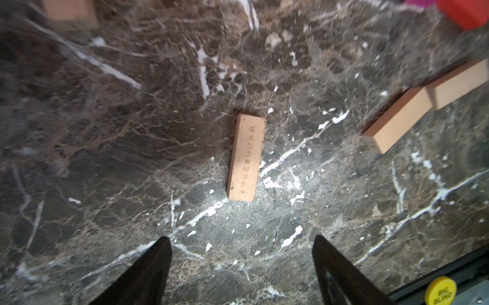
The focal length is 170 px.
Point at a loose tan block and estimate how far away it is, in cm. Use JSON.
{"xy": [245, 158], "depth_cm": 15.6}
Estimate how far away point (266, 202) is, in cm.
18.3
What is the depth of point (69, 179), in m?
0.145
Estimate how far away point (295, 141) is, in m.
0.179
